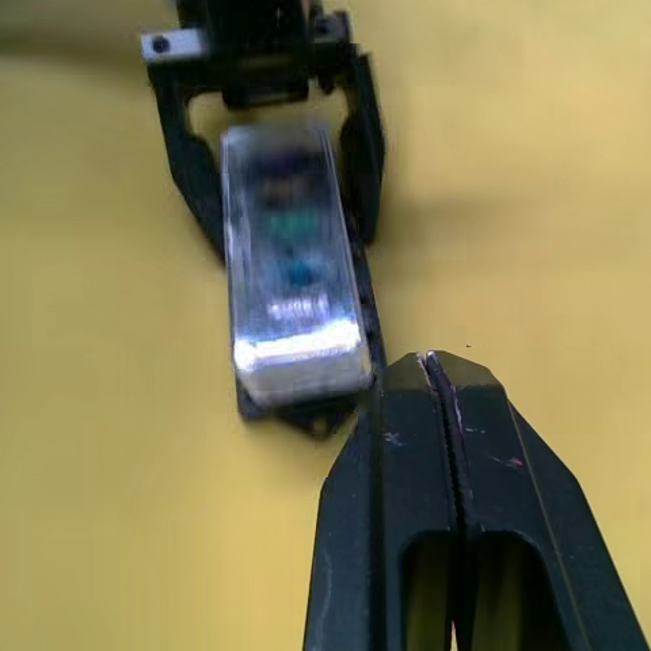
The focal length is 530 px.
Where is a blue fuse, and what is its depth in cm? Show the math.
Location: (300, 342)
Edges: (228, 271), (349, 249)
Apparent size = sqrt((349 - 228)^2 + (271 - 249)^2) = 123 px
True size: about 3.9 cm
Depth = focal length * true size / apparent size = 530 * 3.9 / 123 = 16.8 cm
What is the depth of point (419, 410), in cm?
7.2
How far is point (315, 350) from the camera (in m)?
0.15
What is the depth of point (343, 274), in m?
0.17
